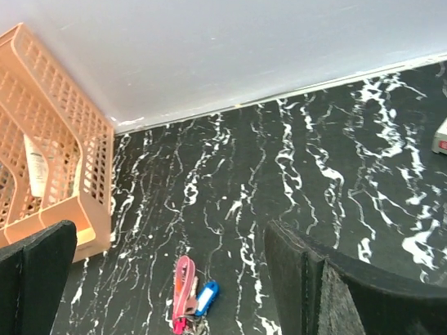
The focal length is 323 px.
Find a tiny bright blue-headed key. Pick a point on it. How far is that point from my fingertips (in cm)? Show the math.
Where the fingertips would meet: at (169, 226), depth ≈ 14.9 cm
Tiny bright blue-headed key: at (207, 298), depth ≈ 41.7 cm
Ahead = object depth − fingertip depth = 41.7 − 14.9 = 26.8 cm
Right of the fingertips ≈ 3.4 cm
Down from the fingertips ≈ 12.3 cm
Distance = √(ahead² + right² + down²) = √(26.8² + 3.4² + 12.3²) = 29.7 cm
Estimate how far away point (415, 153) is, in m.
0.411
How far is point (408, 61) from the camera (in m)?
0.491
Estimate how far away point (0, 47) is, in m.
0.570
